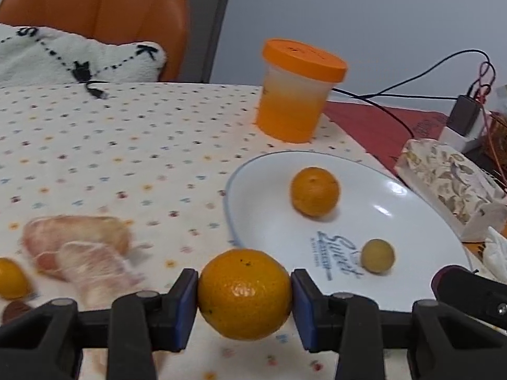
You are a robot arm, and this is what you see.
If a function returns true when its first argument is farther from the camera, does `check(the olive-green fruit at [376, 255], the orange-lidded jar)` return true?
no
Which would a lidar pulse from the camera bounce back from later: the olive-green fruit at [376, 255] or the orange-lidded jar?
the orange-lidded jar
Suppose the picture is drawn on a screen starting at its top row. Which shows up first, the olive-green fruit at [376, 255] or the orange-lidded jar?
the orange-lidded jar
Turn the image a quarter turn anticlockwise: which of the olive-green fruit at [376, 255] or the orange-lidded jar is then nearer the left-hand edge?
the orange-lidded jar
